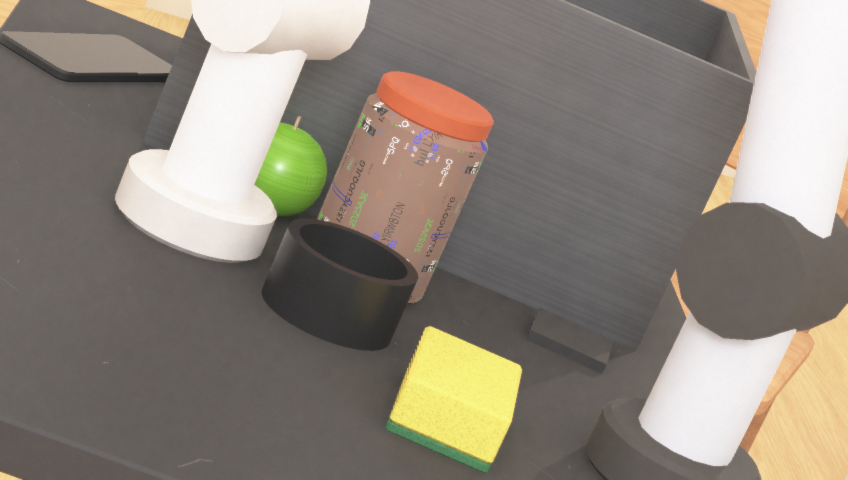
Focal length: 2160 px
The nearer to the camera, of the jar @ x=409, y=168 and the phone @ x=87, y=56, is the jar.
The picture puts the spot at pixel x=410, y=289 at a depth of 1.39 m.
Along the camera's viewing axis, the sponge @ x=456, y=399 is 1.27 m out.
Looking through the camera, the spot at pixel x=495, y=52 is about 1.56 m away.
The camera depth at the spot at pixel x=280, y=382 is 1.28 m.
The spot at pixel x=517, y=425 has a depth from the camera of 1.38 m.
